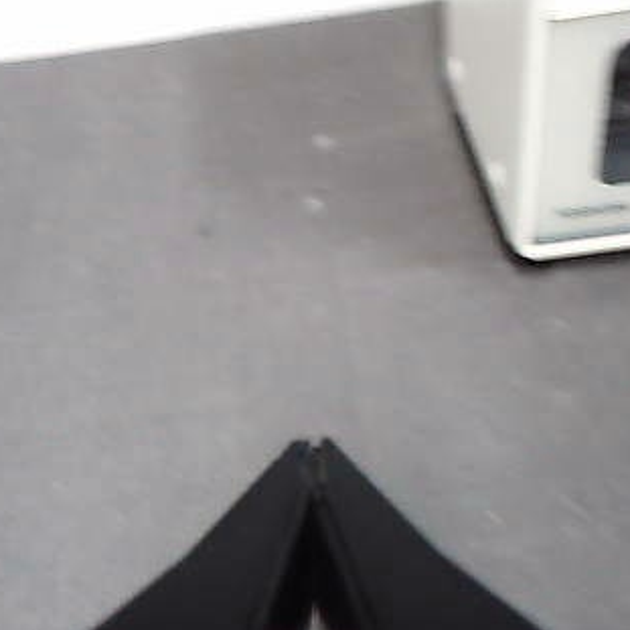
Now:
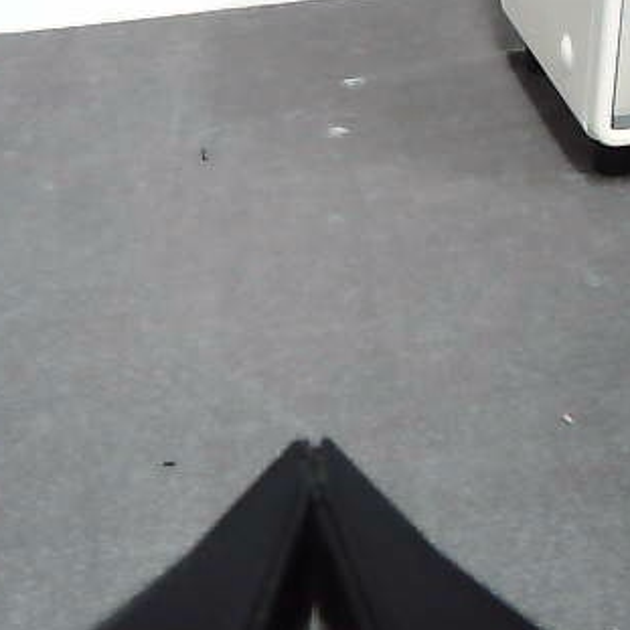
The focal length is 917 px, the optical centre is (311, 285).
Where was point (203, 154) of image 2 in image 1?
[203, 232]
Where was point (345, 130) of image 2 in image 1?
[320, 204]
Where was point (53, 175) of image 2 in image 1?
[79, 253]
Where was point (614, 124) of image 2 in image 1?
[534, 241]
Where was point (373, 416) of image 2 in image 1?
hidden
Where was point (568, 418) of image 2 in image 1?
[488, 513]
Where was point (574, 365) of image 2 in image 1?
[495, 464]
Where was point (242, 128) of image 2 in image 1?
[232, 199]
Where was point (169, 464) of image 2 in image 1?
hidden
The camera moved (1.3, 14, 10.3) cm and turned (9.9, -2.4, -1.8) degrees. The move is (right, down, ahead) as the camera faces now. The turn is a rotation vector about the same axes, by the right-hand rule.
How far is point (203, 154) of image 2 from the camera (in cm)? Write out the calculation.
Same point in image 1: (203, 232)
Lens distortion: small
Without the rotation = (203, 232) rotated by (-9.9, 2.4, 1.8) degrees = (241, 388)
Parallax in y = 388 - 154 = 234 px
Pixels from centre = 388 - 285 = 103 px
Depth = (focal length · move down - pixels from centre · move ahead) / parallax = (917 · 14 - 103 · 10.3) / 234 = (12838 - 1060.9) / 234 = 11777.1 / 234 = 50.3 cm
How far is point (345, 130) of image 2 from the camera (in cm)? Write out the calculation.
Same point in image 1: (320, 204)
Lens distortion: small
Without the rotation = (320, 204) rotated by (-9.9, 2.4, 1.8) degrees = (359, 364)
Parallax in y = 364 - 130 = 234 px
Pixels from centre = 364 - 285 = 79 px
Depth = (focal length · move down - pixels from centre · move ahead) / parallax = (917 · 14 - 79 · 10.3) / 234 = (12838 - 813.7) / 234 = 12024.3 / 234 = 51.4 cm
